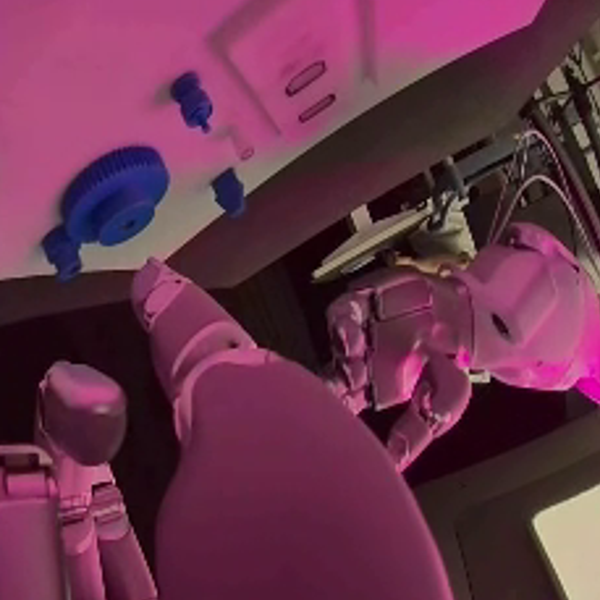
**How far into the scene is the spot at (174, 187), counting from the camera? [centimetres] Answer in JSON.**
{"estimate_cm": 22}

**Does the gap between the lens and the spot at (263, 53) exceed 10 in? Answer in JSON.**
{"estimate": false}

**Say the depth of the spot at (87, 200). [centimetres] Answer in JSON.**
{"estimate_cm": 15}

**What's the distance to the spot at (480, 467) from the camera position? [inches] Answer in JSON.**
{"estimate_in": 103}

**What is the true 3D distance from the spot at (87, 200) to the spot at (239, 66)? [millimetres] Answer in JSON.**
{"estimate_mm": 84}

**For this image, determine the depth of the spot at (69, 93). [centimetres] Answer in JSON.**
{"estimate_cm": 10}

